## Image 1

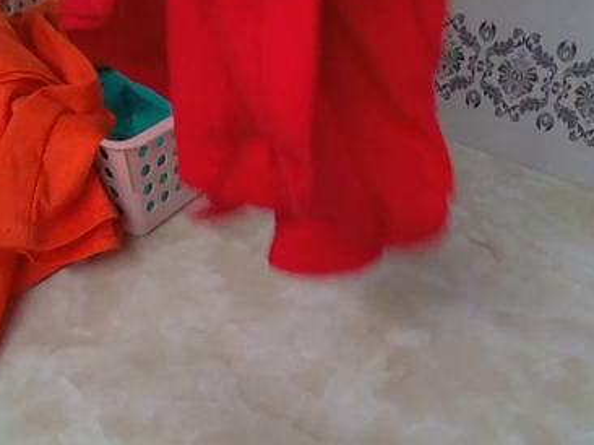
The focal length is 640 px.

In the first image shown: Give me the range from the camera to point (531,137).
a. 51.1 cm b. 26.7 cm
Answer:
a.
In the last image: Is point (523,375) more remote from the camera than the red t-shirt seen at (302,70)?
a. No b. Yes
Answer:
b.
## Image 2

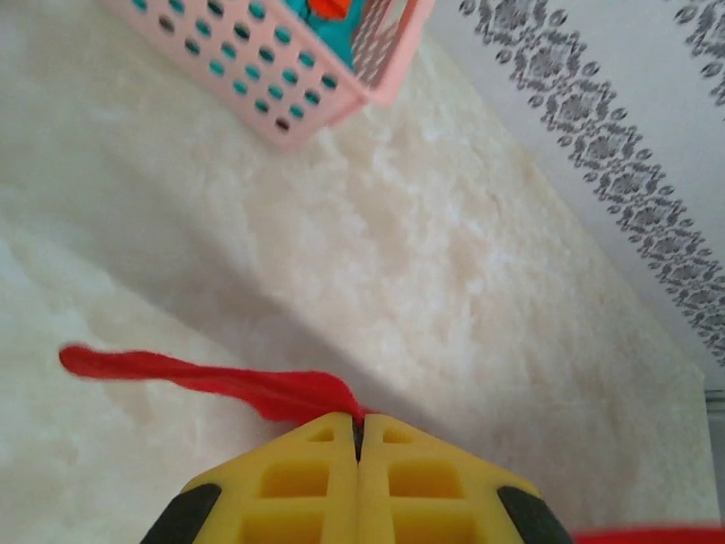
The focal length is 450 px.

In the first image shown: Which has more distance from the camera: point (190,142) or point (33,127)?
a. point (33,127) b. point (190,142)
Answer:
a.
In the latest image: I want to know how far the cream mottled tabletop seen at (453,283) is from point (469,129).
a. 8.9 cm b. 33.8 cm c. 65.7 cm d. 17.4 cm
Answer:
d.
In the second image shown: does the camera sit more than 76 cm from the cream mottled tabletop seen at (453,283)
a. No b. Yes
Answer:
a.
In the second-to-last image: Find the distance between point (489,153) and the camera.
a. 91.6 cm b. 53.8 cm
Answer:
b.
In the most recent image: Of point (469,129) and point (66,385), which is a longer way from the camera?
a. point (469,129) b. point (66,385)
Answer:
a.
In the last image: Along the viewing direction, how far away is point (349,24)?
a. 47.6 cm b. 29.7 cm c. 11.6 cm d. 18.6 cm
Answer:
b.
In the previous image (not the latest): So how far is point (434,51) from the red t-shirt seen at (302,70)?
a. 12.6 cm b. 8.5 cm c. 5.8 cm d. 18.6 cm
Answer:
c.
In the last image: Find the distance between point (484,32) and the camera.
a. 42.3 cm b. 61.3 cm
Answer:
a.
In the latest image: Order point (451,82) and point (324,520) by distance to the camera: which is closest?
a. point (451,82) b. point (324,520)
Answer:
b.
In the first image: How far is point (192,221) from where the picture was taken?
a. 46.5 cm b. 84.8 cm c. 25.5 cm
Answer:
a.
